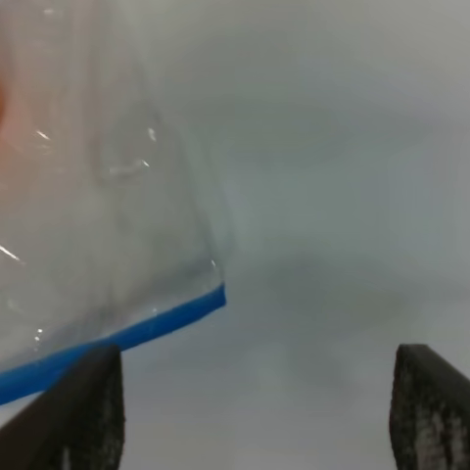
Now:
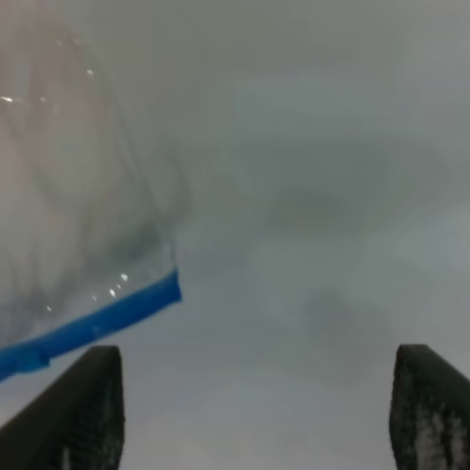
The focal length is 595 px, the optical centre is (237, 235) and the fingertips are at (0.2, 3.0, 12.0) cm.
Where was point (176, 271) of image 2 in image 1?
[223, 285]
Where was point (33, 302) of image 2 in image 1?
[103, 312]
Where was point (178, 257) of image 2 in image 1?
[225, 276]
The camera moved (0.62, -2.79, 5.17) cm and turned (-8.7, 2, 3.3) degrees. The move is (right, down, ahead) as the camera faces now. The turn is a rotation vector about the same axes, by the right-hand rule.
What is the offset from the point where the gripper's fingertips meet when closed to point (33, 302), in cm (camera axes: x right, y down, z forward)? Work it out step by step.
Match in image 1: (103, 312)
Lens distortion: small
With the camera's turn undone = (103, 312) rotated by (8.7, -2, -3.3) degrees = (84, 230)
Shift in y = 230 − 302 = -72 px
Pixels from centre = 230 − 235 = -5 px
Depth = (focal length × move down − pixels from centre × move ahead) ÷ shift = (595 × (-2.79) − (-5) × 5.17) ÷ (-72) = (-1660.05 − (-25.85)) ÷ (-72) = -1634.2 ÷ (-72) = 22.7 cm
Right of the camera = (x − centre x) × depth ÷ focal length = (33 − 237) × 22.7 ÷ 595 = -7.8 cm
Down from the camera = (y − centre y) × depth ÷ focal length = (302 − 235) × 22.7 ÷ 595 = 2.6 cm
Offset = (right, down, depth) − fingertips = (-7.8, 2.6, 22.7) − (0.2, 3.0, 12.0) = (-8.0, -0.4, 10.7) cm
Between the fingers? no
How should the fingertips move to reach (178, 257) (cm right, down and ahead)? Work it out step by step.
Match in image 1: (225, 276)
Lens distortion: small
With the camera's turn undone = (225, 276) rotated by (8.7, -2, -3.3) degrees = (204, 187)
Shift in y = 187 − 257 = -70 px
Pixels from centre = 187 − 235 = -48 px
Depth = (focal length × move down − pixels from centre × move ahead) ÷ shift = (595 × (-2.79) − (-48) × 5.17) ÷ (-70) = (-1660.05 − (-248.16)) ÷ (-70) = -1411.89 ÷ (-70) = 20.2 cm
Right of the camera = (x − centre x) × depth ÷ focal length = (178 − 237) × 20.2 ÷ 595 = -2.0 cm
Down from the camera = (y − centre y) × depth ÷ focal length = (257 − 235) × 20.2 ÷ 595 = 0.7 cm
Offset = (right, down, depth) − fingertips = (-2.0, 0.7, 20.2) − (0.2, 3.0, 12.0) = (-2.2, -2.3, 8.2) cm
Between the fingers? no
